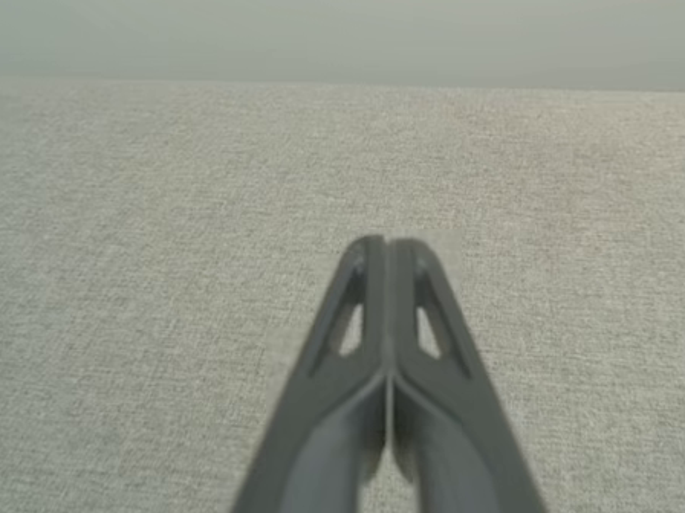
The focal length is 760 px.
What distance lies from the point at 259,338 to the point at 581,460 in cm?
11.8

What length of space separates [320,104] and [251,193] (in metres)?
0.106

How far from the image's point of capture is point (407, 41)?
658 mm

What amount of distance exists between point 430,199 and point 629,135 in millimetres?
126

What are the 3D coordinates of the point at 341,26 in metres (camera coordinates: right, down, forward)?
(-0.002, -0.208, 0.664)

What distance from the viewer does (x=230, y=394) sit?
10.35 inches

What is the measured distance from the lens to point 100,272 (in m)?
0.317

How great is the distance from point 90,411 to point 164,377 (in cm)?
2.6

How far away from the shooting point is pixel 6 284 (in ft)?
1.036

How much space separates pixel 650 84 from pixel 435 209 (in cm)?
38.6

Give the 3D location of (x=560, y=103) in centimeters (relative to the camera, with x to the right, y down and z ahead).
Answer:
(12.8, -9.1, 43.5)

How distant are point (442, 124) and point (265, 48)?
1.122ft

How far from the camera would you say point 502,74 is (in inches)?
25.78

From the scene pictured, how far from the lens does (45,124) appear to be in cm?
43.5

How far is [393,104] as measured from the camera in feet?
1.426

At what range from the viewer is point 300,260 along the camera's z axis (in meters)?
0.314

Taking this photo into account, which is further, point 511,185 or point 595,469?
point 511,185

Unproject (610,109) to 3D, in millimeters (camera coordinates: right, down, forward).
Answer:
(154, -85, 424)

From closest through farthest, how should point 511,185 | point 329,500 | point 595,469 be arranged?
point 329,500, point 595,469, point 511,185

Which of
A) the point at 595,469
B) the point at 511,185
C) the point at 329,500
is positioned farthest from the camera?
the point at 511,185

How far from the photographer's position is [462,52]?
65.0 cm

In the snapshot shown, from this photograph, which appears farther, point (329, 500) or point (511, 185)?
point (511, 185)
